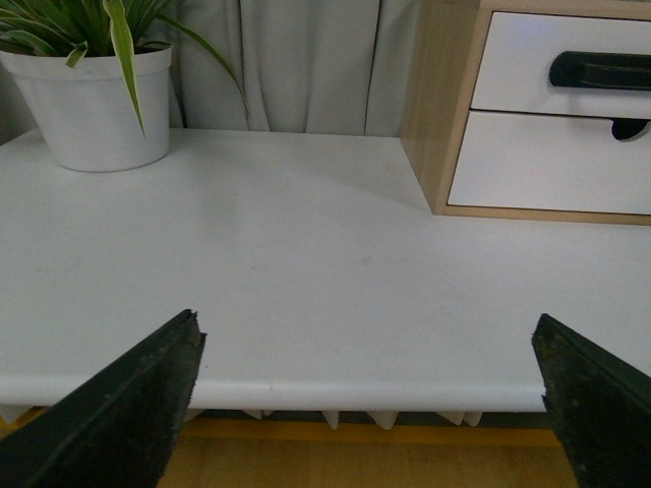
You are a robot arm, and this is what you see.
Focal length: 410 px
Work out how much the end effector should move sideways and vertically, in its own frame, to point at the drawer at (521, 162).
Right: 18.9 cm, down: 6.1 cm.
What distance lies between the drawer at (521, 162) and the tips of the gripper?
37.6 cm.
